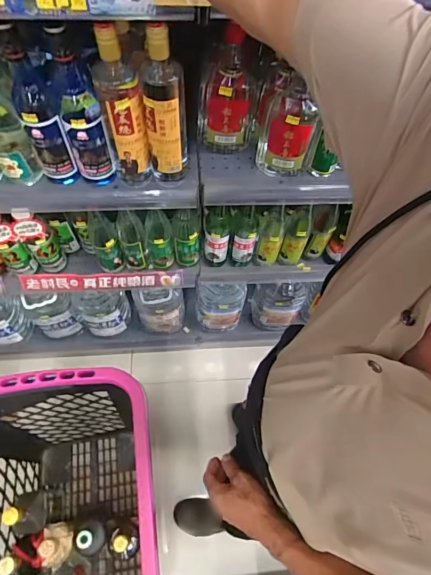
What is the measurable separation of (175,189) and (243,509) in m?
0.534

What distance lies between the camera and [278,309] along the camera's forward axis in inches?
45.90

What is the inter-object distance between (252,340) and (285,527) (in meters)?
0.894

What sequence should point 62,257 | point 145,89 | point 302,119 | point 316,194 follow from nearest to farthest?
1. point 145,89
2. point 302,119
3. point 316,194
4. point 62,257

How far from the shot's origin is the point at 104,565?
90.3 centimetres

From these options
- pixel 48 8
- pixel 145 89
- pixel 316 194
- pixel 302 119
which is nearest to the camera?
pixel 48 8

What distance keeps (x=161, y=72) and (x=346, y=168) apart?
0.322 meters

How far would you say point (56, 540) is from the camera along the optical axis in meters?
0.768

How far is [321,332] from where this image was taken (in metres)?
0.364

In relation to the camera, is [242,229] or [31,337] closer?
[242,229]

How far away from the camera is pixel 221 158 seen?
2.467 feet

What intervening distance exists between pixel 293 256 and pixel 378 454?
755 millimetres

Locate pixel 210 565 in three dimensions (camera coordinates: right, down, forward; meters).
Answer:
(-0.015, 0.847, 1.161)

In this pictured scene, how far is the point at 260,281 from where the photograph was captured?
3.435 feet

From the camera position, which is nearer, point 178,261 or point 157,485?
point 178,261

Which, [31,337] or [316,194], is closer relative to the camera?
[316,194]

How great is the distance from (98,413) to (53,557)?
28.0 centimetres

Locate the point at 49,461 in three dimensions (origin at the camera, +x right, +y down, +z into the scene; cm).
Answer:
(-42.3, 44.3, 97.1)

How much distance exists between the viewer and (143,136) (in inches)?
24.53

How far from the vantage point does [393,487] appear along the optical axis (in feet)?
0.837

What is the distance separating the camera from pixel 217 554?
3.870 ft

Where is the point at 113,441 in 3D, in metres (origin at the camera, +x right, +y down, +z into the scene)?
(-0.272, 0.412, 1.020)

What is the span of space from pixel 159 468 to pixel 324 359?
42.88 inches
